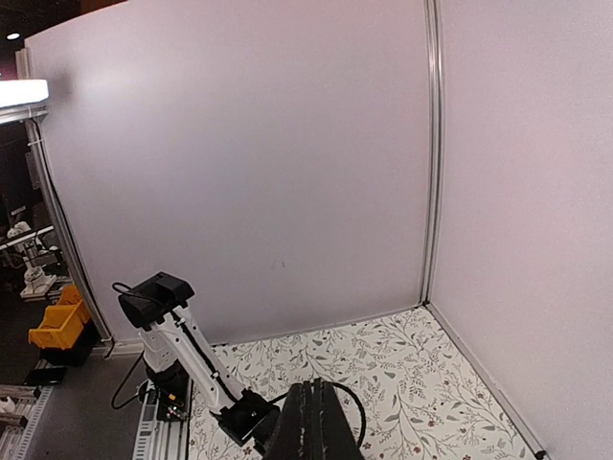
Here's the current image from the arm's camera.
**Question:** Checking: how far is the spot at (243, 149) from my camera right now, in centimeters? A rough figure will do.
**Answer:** The camera is 74 cm from the spot at (243, 149).

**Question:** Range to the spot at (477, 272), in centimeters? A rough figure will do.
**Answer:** 73 cm, roughly.

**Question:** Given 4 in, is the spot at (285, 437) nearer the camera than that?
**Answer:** yes

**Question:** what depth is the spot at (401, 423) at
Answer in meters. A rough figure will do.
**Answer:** 0.60 m or so.

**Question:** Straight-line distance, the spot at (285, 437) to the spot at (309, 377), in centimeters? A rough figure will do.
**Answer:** I get 77 cm.

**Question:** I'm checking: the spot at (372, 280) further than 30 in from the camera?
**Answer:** yes

